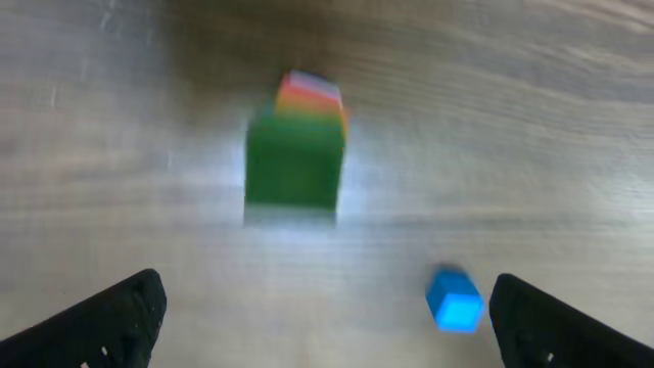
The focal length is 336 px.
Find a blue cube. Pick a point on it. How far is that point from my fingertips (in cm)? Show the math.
Where the fingertips would meet: pixel (326, 290), depth ≈ 9.9 cm
Blue cube: pixel (451, 299), depth ≈ 21.8 cm
Ahead = object depth - fingertip depth = 21.8 - 9.9 = 11.9 cm
Right of the fingertips ≈ 8.2 cm
Down from the fingertips ≈ 4.3 cm
Distance = sqrt(ahead^2 + right^2 + down^2) = sqrt(11.9^2 + 8.2^2 + 4.3^2) = 15.1 cm
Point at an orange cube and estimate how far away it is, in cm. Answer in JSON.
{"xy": [311, 97], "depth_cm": 14.3}
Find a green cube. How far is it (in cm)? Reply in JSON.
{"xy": [293, 162], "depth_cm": 11.3}
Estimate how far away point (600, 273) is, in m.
0.25
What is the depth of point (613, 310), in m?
0.26
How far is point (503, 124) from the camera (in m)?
0.19
